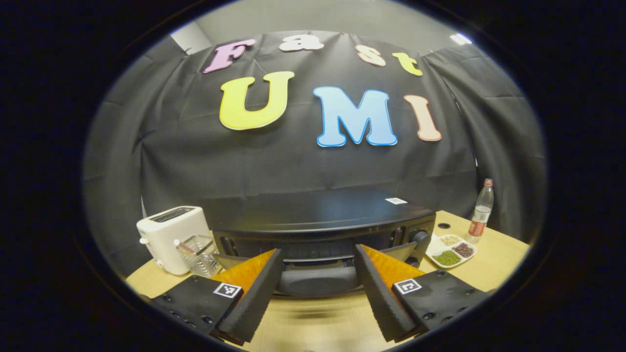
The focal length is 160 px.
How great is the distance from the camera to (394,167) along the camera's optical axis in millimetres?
612

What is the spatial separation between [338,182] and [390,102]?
51.9 cm

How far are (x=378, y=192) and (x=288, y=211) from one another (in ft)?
0.735

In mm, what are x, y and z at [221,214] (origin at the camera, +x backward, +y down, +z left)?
(-566, 170, 388)

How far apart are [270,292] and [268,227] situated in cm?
12.1

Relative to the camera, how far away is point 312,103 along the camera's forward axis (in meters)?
0.577

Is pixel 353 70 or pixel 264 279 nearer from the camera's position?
pixel 264 279

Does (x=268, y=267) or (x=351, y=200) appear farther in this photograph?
(x=351, y=200)

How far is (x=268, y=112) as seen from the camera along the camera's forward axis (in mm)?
558

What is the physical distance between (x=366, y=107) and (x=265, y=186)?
57.3 centimetres

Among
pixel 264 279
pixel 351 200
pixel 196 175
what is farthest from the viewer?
pixel 196 175

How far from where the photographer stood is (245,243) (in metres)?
0.190

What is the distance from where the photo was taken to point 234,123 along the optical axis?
542 millimetres

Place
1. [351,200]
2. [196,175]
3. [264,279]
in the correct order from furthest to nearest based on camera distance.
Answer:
[196,175] → [351,200] → [264,279]

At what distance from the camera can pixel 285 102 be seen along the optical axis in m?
0.566

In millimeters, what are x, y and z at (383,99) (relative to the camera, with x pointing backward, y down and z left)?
(-604, -431, -333)

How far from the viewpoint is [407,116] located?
61.5cm

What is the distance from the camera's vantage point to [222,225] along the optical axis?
0.207 meters

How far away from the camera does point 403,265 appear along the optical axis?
8.9 cm

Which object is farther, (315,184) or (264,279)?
(315,184)

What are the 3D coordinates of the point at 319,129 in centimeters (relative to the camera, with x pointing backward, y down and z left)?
(-58.2, -22.0, -2.2)

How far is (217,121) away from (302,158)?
412mm

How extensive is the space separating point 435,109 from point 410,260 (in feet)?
3.135
